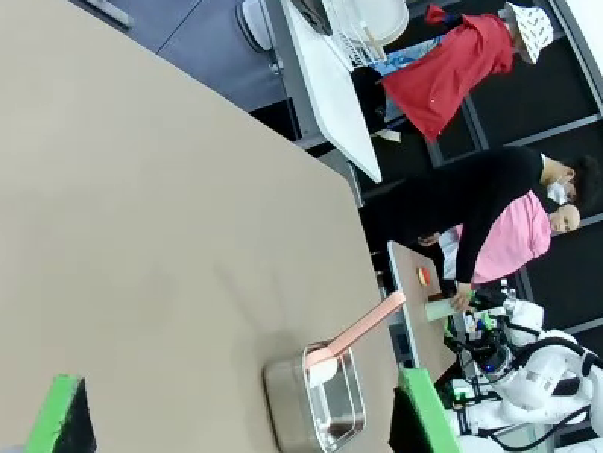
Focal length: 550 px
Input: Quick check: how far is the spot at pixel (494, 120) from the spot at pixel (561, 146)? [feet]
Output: 2.2 feet
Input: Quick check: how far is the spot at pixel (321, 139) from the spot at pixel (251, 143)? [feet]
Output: 1.9 feet
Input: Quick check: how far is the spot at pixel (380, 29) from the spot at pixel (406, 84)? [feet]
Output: 1.7 feet
